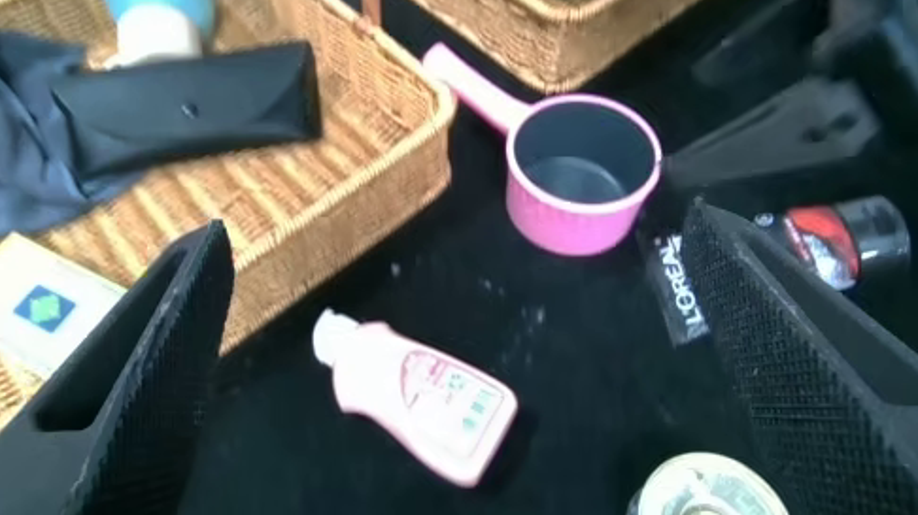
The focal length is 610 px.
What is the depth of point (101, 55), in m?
0.471
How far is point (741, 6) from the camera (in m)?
0.491
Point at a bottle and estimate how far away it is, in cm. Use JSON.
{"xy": [420, 395], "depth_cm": 30.4}
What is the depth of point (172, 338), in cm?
9.3
